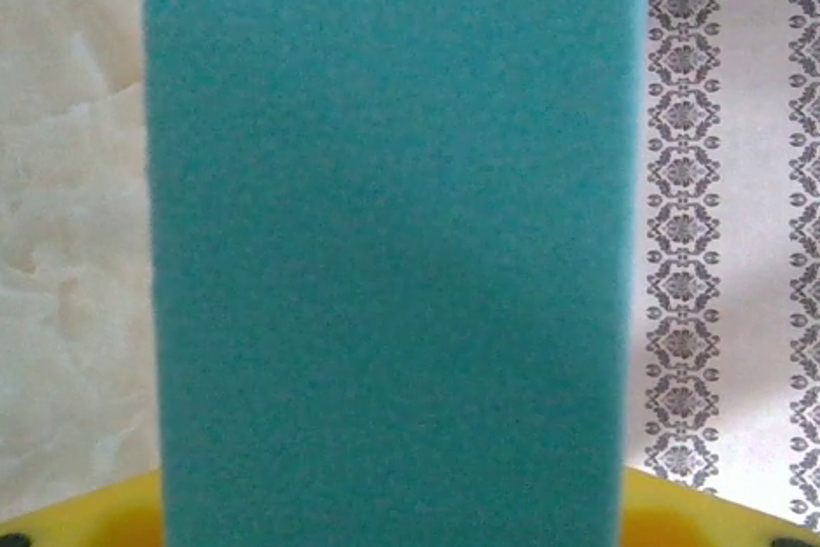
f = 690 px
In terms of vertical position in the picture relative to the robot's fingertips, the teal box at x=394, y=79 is further up.
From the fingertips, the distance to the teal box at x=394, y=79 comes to 2.5 inches.
